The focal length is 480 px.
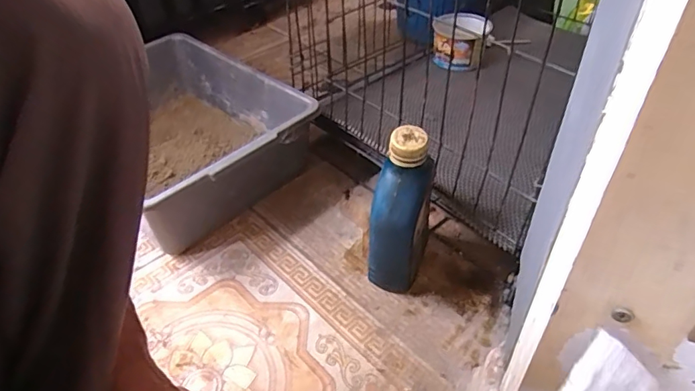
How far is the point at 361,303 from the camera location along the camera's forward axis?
60.2 centimetres

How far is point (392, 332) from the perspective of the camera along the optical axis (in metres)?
0.571

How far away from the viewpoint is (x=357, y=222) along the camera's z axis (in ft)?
2.312

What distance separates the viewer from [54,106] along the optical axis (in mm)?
231

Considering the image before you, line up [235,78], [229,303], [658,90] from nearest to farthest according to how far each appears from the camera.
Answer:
[658,90] → [229,303] → [235,78]

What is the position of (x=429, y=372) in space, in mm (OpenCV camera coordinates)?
(91, 195, 531)

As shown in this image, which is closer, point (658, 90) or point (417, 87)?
point (658, 90)

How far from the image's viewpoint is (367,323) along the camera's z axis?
580 mm

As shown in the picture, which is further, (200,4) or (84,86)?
(200,4)

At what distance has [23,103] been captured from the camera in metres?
0.225

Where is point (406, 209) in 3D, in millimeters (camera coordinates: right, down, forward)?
(64, 15, 527)

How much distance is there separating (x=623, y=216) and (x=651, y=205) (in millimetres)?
13

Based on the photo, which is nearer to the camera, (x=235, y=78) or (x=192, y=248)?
(x=192, y=248)

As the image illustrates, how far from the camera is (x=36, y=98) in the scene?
22.6 cm

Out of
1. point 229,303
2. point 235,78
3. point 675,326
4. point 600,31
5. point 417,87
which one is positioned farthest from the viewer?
point 417,87

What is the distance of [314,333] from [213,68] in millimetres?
531

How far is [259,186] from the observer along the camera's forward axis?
723 millimetres

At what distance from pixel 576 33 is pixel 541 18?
0.277 ft

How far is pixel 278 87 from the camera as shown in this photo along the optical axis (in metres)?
0.760

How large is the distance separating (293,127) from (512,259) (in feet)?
1.134

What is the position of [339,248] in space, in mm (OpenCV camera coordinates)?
(-12, 73, 670)

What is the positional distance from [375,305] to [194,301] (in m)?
0.230

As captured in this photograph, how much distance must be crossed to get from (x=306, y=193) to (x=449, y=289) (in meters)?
0.269
